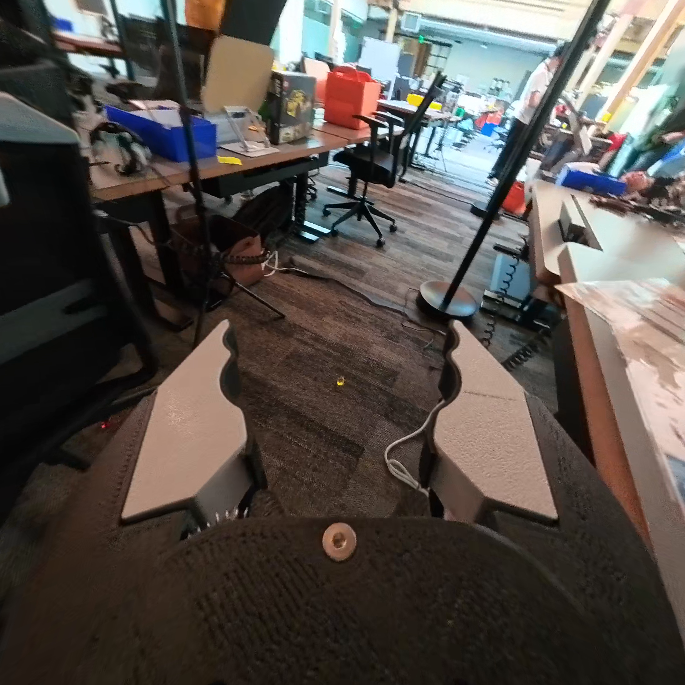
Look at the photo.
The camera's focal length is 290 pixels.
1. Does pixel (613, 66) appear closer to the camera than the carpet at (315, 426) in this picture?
no
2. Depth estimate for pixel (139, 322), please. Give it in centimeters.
64.0 cm
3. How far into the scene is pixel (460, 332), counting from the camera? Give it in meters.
0.116 m
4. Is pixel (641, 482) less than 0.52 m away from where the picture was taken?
yes
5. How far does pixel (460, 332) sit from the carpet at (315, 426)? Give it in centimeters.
106.7 cm
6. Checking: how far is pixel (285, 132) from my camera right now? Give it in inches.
55.3 in
